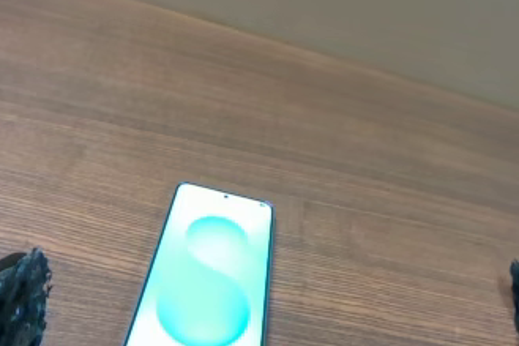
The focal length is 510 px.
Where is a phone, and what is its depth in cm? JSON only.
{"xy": [196, 335], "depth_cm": 26.1}
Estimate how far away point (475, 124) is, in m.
0.61
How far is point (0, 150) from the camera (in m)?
0.34
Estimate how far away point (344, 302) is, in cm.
31.9
